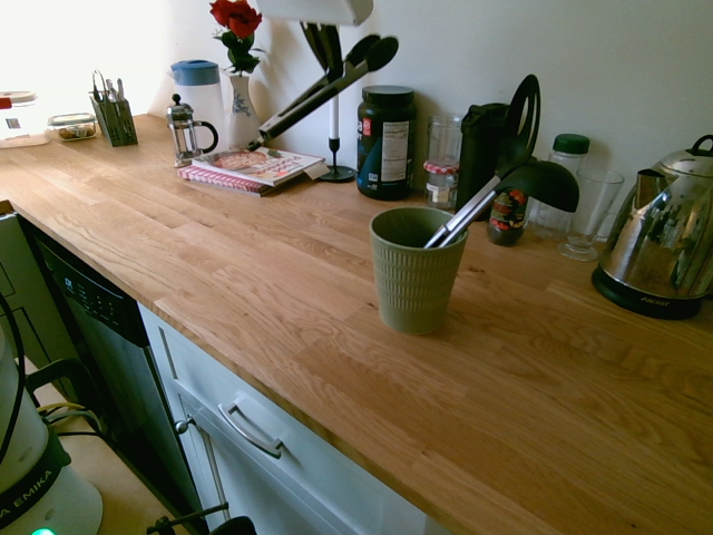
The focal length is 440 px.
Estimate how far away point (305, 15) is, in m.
0.597
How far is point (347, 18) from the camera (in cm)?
55.5
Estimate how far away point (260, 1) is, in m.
0.636
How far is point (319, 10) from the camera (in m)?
0.575
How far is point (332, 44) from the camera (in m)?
0.635
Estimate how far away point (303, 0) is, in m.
0.580
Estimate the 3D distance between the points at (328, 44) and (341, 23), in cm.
6.2
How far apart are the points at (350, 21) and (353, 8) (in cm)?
2.1
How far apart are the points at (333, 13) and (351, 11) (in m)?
0.035
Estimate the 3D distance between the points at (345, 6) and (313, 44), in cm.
11.6
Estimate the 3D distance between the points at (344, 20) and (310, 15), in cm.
6.3
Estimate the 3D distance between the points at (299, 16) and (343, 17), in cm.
8.6
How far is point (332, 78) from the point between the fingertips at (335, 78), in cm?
1.5
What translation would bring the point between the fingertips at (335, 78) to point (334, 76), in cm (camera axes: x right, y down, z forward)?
-0.1, 0.3, -1.5
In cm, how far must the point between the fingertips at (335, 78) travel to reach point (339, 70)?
1.6
